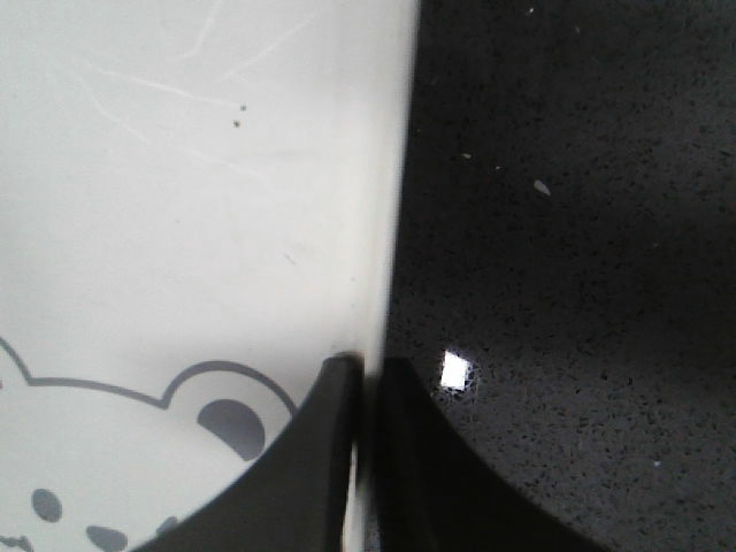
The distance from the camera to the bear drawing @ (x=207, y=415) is 15.0 cm.
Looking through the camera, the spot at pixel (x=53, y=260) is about 13.7 cm away.
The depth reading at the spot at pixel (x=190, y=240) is 13.1 cm.
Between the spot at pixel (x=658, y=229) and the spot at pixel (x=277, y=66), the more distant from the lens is the spot at pixel (x=658, y=229).
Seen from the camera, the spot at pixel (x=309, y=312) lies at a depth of 13.2 cm.
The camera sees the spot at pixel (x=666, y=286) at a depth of 21.1 cm.
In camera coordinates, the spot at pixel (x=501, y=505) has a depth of 6.8 cm.
